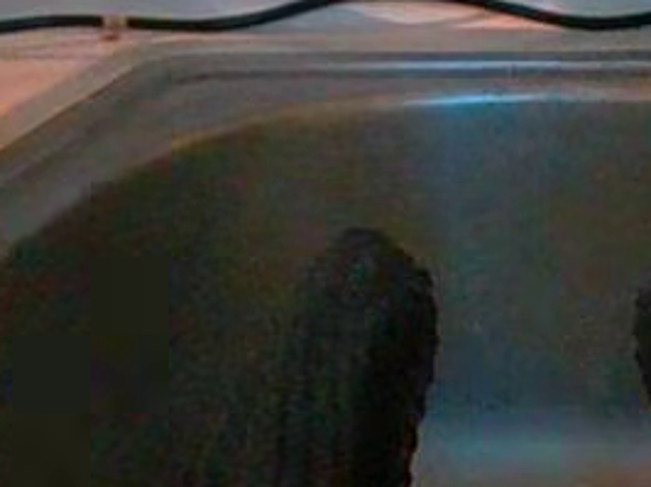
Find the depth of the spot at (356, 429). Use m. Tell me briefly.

The camera is 0.07 m from the spot at (356, 429).

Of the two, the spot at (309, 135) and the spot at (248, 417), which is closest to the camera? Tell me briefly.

The spot at (248, 417) is closer.

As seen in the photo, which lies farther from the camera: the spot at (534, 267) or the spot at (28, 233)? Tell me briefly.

The more distant is the spot at (534, 267).

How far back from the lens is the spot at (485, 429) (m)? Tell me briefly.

It's roughly 0.40 m from the lens.

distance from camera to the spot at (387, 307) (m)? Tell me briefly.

Roughly 0.09 m from the viewpoint.

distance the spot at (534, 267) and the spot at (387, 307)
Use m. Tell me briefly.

Around 0.31 m.

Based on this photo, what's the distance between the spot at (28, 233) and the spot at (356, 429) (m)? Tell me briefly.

They're about 0.23 m apart.

